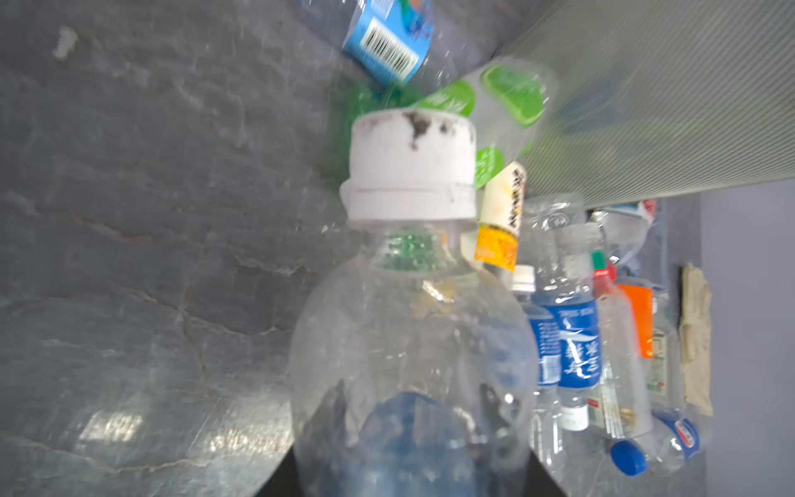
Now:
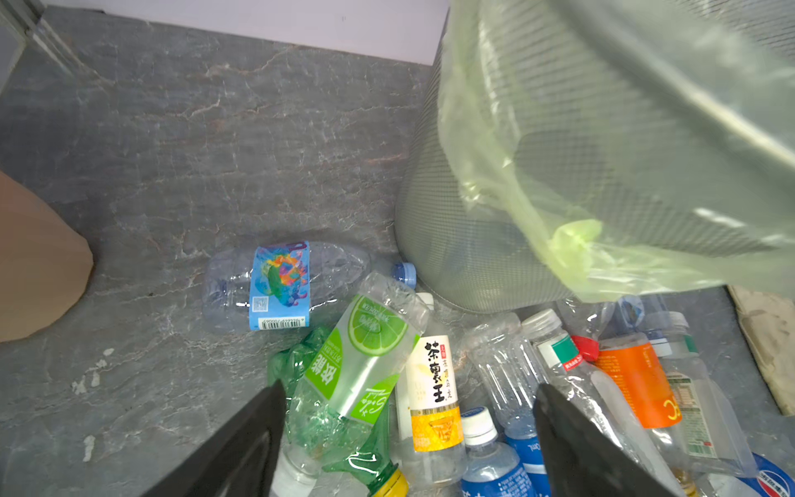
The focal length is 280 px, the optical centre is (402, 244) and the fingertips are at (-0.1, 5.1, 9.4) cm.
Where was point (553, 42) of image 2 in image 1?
out of view
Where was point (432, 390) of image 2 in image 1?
[508, 213]
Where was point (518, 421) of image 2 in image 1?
[552, 290]
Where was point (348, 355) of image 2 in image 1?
[484, 100]
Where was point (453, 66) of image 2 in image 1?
out of view
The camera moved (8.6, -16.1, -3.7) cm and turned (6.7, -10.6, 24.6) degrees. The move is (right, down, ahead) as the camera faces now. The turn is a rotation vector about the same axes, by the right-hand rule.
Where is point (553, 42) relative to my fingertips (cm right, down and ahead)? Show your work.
Same point in image 1: out of view, so can't triangulate
Depth by eye ≈ 8.8 cm
Right of the camera ≈ 4.8 cm
Down from the camera ≈ -6.0 cm
From the fingertips = (right, down, depth) - fingertips = (4.8, -6.0, 8.8) - (-0.1, 5.1, 9.4) = (4.9, -11.1, -0.6) cm
If I closed now, would that point be between the fingertips? no
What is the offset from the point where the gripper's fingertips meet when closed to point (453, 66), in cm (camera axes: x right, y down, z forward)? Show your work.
Same point in image 1: out of view, so can't triangulate
Depth by eye ≈ 13.4 cm
Right of the camera ≈ 2.4 cm
Down from the camera ≈ -8.0 cm
From the fingertips = (right, down, depth) - fingertips = (2.4, -8.0, 13.4) - (-0.1, 5.1, 9.4) = (2.5, -13.1, 4.0) cm
If I closed now, would that point be between the fingertips? no
